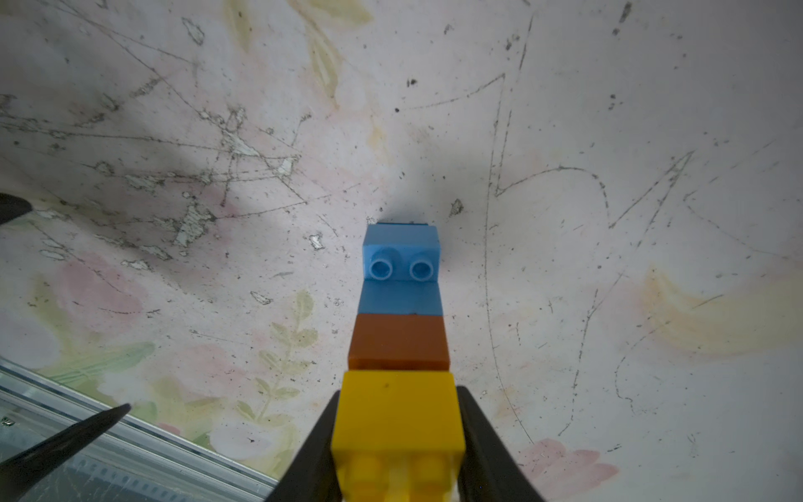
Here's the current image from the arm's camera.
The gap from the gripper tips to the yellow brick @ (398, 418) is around 2.3 cm.
